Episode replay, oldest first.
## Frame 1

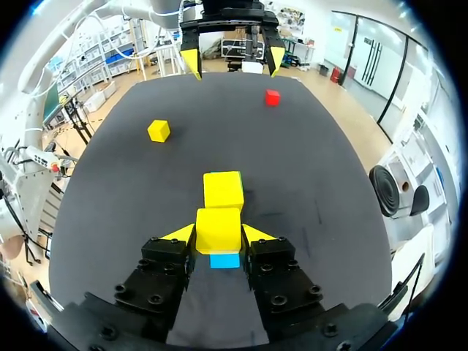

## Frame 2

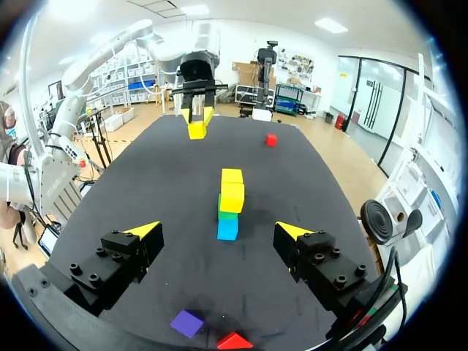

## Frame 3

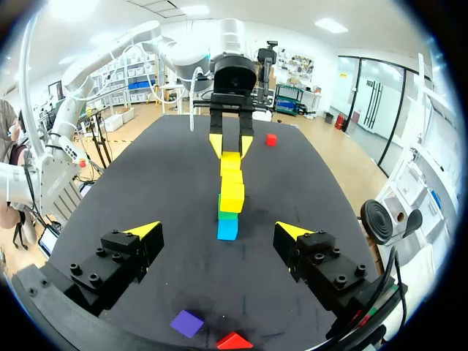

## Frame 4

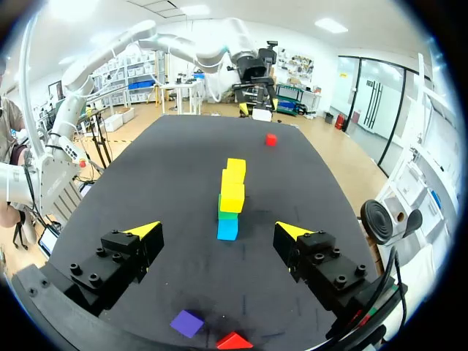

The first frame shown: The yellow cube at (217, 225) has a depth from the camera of 99 millimeters.
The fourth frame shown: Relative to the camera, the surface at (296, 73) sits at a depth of 3421 millimeters.
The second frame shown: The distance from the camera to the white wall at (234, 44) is 3048 millimeters.
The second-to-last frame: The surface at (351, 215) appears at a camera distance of 272 millimeters.
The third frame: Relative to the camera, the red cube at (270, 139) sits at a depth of 497 millimeters.
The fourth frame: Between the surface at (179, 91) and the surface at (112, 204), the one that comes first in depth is the surface at (112, 204).
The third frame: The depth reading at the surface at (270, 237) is 244 millimeters.
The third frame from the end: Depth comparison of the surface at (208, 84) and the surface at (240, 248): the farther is the surface at (208, 84).
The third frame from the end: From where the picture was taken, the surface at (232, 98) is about 3851 millimeters away.
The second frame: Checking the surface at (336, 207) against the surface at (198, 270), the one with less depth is the surface at (198, 270).
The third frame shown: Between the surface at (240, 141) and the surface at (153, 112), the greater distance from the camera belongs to the surface at (153, 112).
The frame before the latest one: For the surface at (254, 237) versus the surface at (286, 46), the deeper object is the surface at (286, 46).
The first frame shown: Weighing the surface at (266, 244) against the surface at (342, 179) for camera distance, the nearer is the surface at (266, 244).
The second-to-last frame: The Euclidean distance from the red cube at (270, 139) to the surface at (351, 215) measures 348 millimeters.
